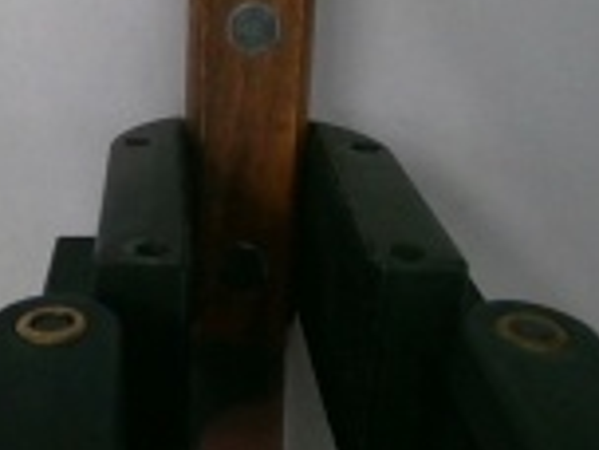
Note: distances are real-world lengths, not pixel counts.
[INFO] d(point (159, 73), point (573, 333)): 0.059m
[INFO] point (573, 333) z distance from camera: 0.072m
[INFO] point (88, 195) distance to camera: 0.108m
[INFO] point (179, 144) camera range: 0.087m
[INFO] point (159, 73) z-depth: 0.107m
[INFO] point (112, 13) depth from viewpoint: 0.106m
[INFO] Euclidean point (179, 144)–point (88, 195): 0.026m
